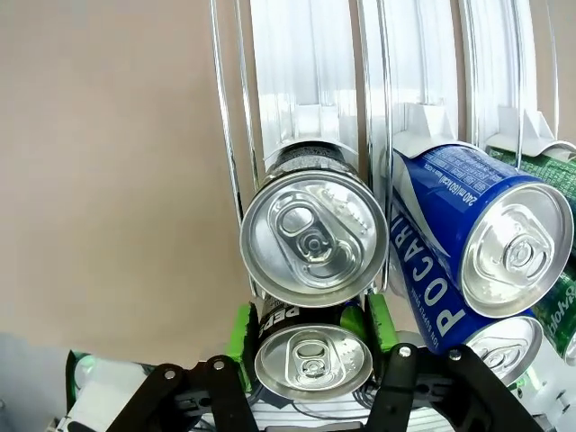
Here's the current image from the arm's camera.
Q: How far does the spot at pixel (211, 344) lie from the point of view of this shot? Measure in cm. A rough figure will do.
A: Its depth is about 29 cm.
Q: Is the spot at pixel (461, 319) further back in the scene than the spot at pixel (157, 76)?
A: Nope
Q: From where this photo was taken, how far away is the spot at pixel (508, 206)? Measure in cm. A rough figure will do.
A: It's roughly 9 cm from the lens.
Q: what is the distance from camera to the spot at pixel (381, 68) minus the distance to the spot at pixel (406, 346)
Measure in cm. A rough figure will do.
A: by 9 cm
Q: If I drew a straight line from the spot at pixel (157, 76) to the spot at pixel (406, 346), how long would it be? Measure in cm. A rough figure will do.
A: Around 22 cm, point to point.
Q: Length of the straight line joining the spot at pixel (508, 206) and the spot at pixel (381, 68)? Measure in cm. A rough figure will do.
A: It's about 14 cm.
